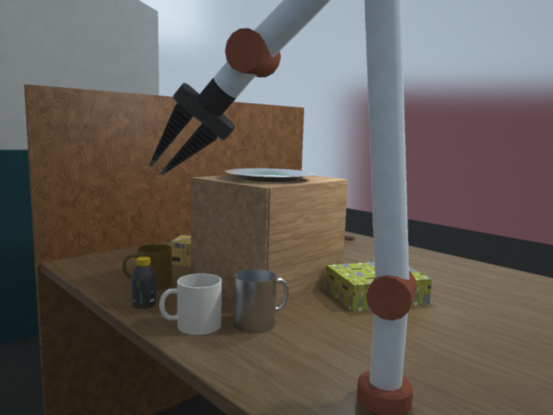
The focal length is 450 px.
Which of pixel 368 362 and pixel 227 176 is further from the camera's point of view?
pixel 227 176

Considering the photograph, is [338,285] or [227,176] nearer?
[338,285]

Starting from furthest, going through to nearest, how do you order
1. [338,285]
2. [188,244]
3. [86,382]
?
[86,382], [188,244], [338,285]

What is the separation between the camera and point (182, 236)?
1446 millimetres

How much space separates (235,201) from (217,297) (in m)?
0.239

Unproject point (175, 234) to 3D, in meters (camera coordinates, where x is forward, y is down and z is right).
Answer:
(1.673, 0.098, -0.374)

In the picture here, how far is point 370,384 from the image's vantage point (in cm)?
69.2

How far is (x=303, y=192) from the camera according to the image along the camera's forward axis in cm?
108.8

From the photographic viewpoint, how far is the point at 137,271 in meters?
1.029

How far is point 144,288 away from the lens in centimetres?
103.0

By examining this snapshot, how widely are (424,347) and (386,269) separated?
0.334 meters

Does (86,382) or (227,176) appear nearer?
(227,176)

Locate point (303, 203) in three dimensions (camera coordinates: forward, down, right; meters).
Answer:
(1.092, -0.011, 0.064)

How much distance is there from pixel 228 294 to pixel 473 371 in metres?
0.567

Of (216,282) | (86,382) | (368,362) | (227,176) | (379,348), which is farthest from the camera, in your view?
(86,382)

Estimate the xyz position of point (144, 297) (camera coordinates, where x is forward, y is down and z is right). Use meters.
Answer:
(1.034, 0.204, -0.301)

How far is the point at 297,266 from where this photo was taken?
1.109 metres

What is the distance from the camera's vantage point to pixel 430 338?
93.3 centimetres

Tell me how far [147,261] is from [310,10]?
0.658 m

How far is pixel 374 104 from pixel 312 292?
25.91 inches

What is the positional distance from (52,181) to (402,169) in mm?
1111

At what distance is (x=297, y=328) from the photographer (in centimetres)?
95.9

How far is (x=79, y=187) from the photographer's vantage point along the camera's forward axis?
1410mm
